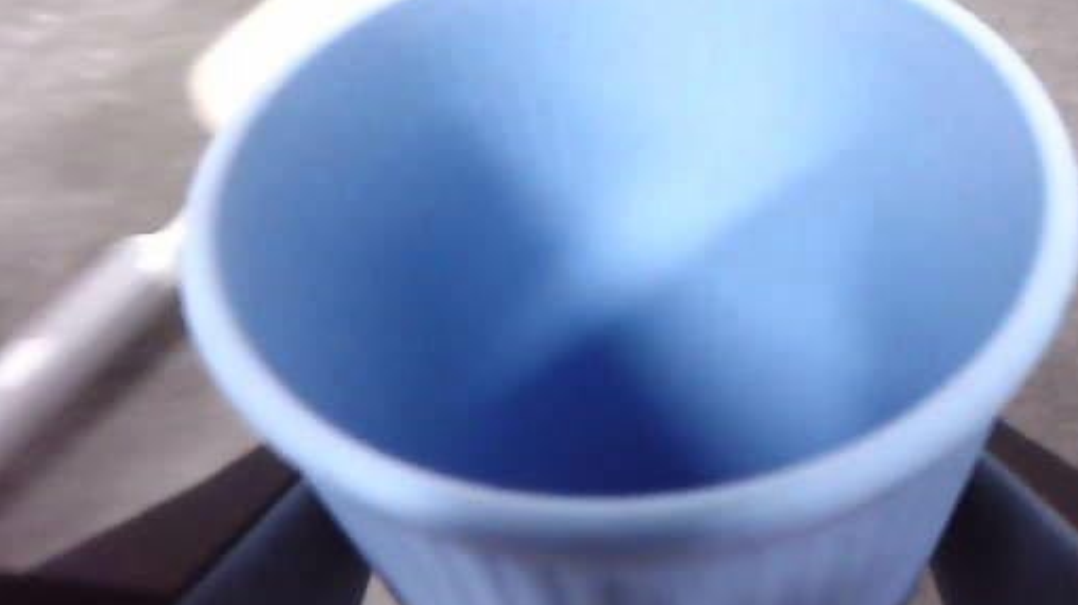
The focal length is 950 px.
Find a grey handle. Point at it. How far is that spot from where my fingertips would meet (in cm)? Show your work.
Where the fingertips would meet: pixel (653, 397), depth ~ 13.4 cm
Grey handle: pixel (43, 369), depth ~ 22.1 cm
Ahead = object depth - fingertip depth = 22.1 - 13.4 = 8.7 cm
Right of the fingertips ~ -14.1 cm
Down from the fingertips ~ 1.0 cm
Total distance = sqrt(ahead**2 + right**2 + down**2) = sqrt(8.7**2 + (-14.1)**2 + 1.0**2) = 16.6 cm
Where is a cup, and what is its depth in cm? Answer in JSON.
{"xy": [633, 270], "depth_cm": 13.2}
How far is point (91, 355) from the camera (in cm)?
22.9
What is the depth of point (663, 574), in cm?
6.2
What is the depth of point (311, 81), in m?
0.094
